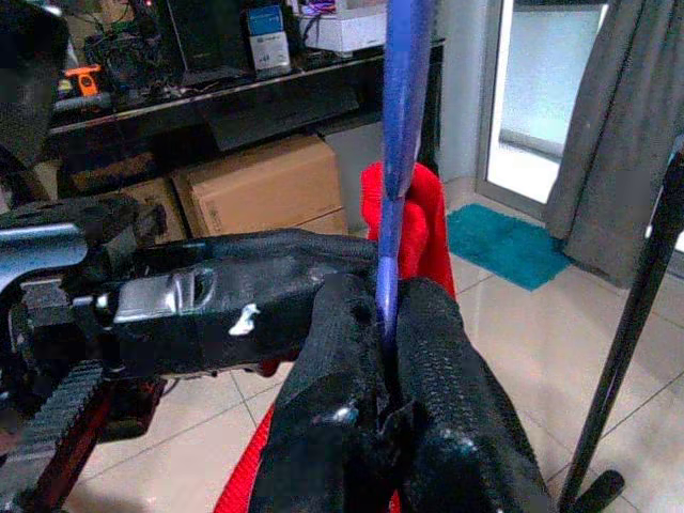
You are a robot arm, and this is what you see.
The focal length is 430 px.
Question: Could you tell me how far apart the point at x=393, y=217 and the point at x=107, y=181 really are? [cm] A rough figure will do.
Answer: 144cm

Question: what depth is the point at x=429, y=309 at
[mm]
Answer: 77mm

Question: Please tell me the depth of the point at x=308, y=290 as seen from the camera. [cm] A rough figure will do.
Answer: 11cm

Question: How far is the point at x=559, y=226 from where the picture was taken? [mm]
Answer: 1238mm

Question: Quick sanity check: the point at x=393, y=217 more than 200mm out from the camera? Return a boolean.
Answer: false

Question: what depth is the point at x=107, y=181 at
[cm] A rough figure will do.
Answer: 131cm

